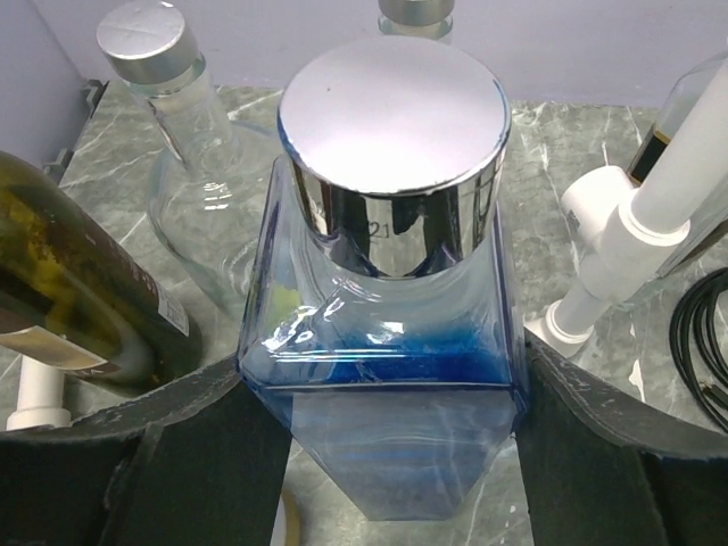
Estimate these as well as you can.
The white pipe near <39, 412>: which way does the cap near <395, 118> have to move to get there, right or left? Return JSON.
=> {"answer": "left"}
In this wrist photo, which way must the bottle near <56, 296> be shifted sideways to sit at the horizontal centre? Return JSON.
=> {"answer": "right"}
Does pushing the gripper 3.5 centimeters ahead make its fingertips overshoot the white pipe near <39, 412>? Return JSON.
=> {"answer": false}
What vertical direction in the picture is the bottle near <56, 296> from the cap near <395, 118>, up or down? Return JSON.
=> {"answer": "down"}
With respect to the picture, does the white pipe near <39, 412> head down or up to reach the bottle near <56, 296>? Return JSON.
=> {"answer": "up"}
Compared with the cap near <395, 118>, is the bottle near <56, 296> closer to the camera or farther from it? Return JSON.
=> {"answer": "farther"}
